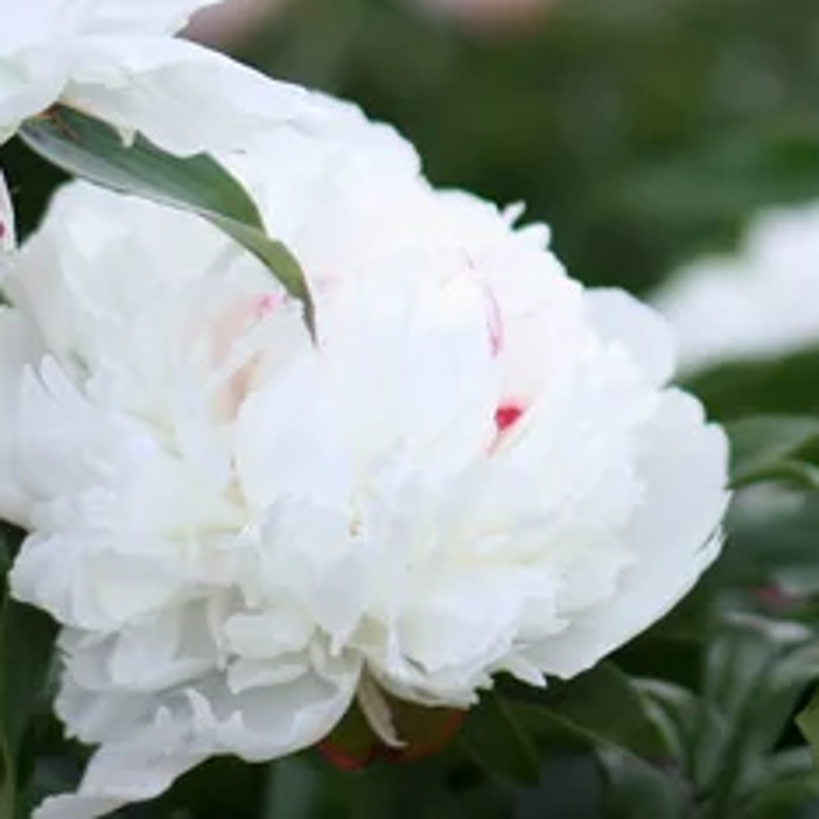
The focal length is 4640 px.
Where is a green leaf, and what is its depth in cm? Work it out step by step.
Location: (166, 187)
Edge pixels: (29, 120), (313, 299)
Size in pixels = sqrt((313 - 29)^2 + (299 - 120)^2) = 336 px
Actual size: about 6.1 cm
Distance = focal length * actual size / size in pixels = 4640 * 6.1 / 336 = 84.2 cm
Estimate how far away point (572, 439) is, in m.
0.861
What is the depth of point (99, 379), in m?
0.857
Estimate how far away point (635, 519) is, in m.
0.879
